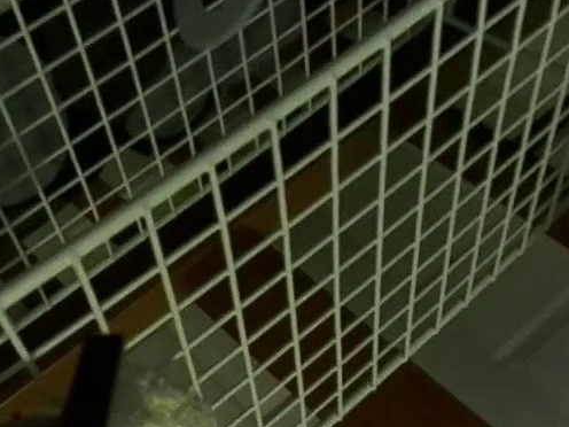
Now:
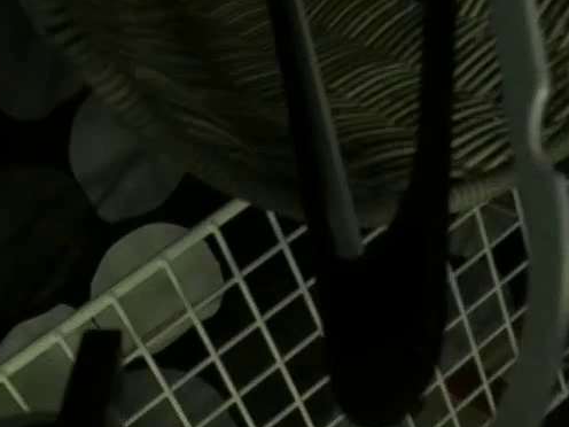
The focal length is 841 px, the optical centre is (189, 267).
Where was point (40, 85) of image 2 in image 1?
out of view
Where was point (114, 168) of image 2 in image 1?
out of view
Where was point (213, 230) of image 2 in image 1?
out of view
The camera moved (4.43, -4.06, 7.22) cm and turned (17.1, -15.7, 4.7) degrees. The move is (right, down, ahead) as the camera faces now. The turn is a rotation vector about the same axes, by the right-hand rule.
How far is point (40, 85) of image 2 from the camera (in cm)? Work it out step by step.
Same point in image 1: out of view, so can't triangulate
Depth ≈ 46.3 cm
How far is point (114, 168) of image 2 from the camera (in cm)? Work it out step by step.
Same point in image 1: out of view, so can't triangulate
Depth ≈ 50.3 cm
